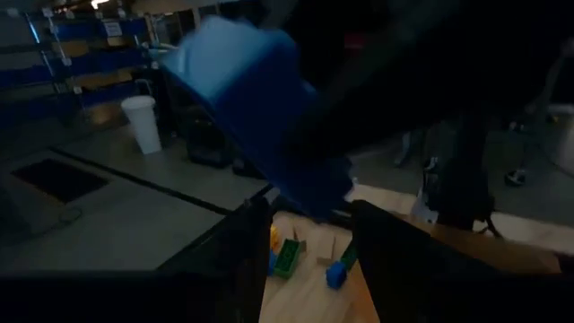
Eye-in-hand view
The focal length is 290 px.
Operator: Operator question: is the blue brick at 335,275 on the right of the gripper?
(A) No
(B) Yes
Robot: (B)
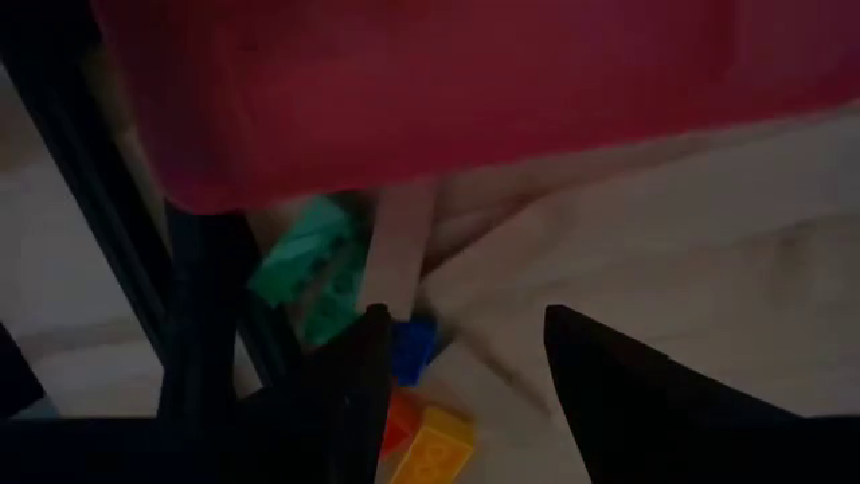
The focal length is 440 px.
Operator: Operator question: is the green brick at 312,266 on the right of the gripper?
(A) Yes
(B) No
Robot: (B)
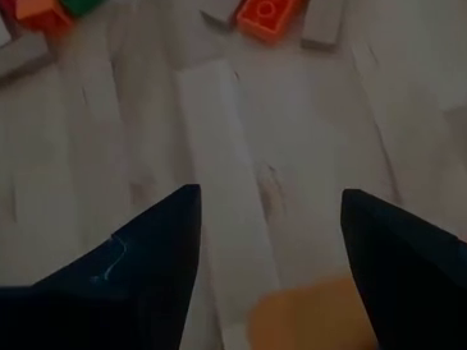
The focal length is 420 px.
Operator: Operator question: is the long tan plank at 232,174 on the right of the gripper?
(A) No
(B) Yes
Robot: (A)
